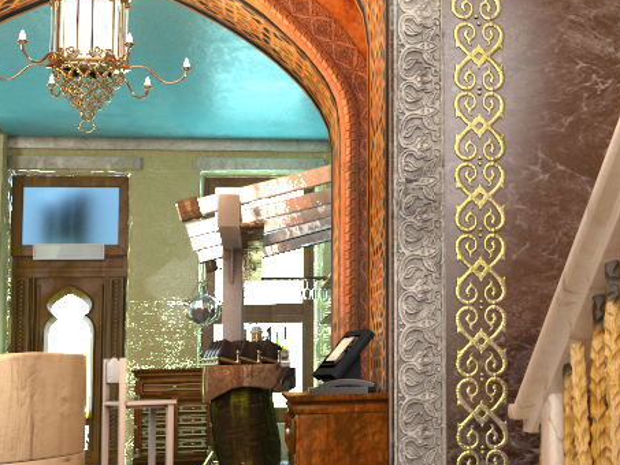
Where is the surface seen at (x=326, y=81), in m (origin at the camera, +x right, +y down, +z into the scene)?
(0.12, -1.14, 8.93)

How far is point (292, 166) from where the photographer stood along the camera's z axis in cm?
1657

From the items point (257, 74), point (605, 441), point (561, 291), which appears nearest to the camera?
point (605, 441)

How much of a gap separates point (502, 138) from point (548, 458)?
1816 millimetres

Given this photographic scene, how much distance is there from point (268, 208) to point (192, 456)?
17.8 ft

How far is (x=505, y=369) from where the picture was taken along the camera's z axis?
5.41 meters

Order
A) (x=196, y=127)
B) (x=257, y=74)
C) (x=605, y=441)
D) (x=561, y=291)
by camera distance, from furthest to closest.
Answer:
(x=196, y=127) > (x=257, y=74) > (x=561, y=291) > (x=605, y=441)

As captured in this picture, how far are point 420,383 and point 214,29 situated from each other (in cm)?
682

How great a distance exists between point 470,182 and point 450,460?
1309mm

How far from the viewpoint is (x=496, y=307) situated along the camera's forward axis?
5444 mm

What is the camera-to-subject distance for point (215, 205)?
391 inches

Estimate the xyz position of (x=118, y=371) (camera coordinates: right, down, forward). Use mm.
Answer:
(-1603, 1206, 10426)

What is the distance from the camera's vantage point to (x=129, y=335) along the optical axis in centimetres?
1627

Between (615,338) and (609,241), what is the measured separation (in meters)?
0.31

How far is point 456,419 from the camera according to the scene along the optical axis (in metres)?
5.38

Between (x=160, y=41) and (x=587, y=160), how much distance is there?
7.07m

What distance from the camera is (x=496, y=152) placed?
5.55m

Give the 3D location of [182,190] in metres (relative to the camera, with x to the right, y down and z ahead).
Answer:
(-1.72, -0.57, 16.53)

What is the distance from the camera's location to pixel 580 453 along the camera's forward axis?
391 cm

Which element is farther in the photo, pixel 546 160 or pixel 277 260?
pixel 277 260

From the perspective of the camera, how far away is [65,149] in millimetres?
16534

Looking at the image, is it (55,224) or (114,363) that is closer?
(114,363)

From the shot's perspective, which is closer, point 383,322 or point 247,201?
point 383,322
